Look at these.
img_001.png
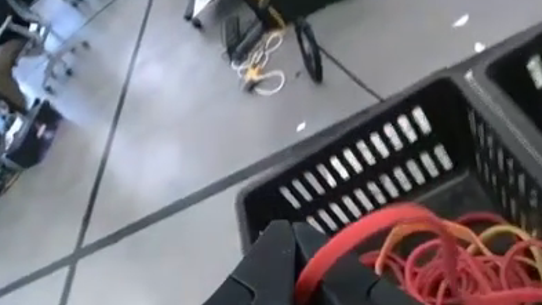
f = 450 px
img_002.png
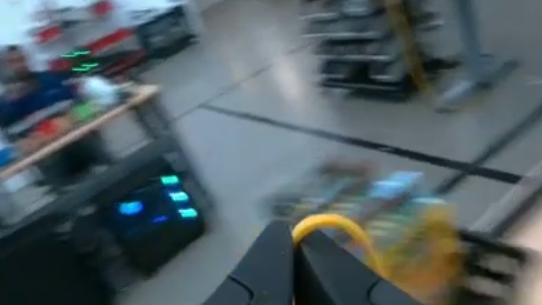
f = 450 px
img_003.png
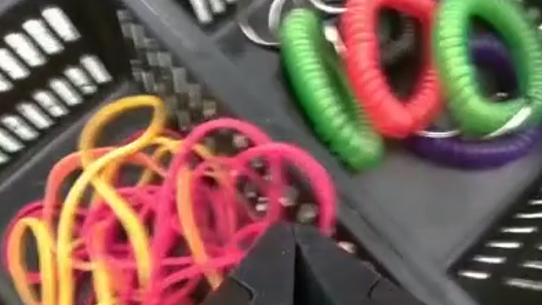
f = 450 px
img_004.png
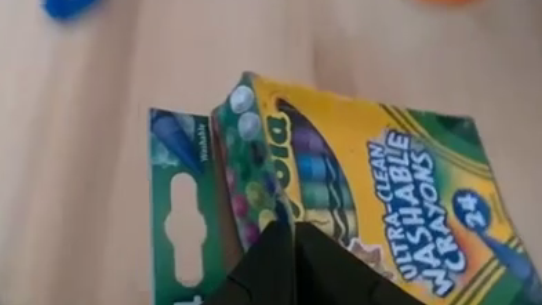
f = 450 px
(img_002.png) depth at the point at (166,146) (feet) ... 9
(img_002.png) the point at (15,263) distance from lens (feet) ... 6
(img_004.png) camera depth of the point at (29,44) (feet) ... 1
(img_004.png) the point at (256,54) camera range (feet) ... 1
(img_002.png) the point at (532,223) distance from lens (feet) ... 2
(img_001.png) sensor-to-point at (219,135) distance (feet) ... 7
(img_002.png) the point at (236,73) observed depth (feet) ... 16
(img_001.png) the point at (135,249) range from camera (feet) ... 7
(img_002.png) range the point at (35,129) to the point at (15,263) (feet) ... 3
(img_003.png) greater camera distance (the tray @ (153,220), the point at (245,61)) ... point at (245,61)
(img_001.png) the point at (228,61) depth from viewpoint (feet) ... 9
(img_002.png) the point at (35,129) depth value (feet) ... 8
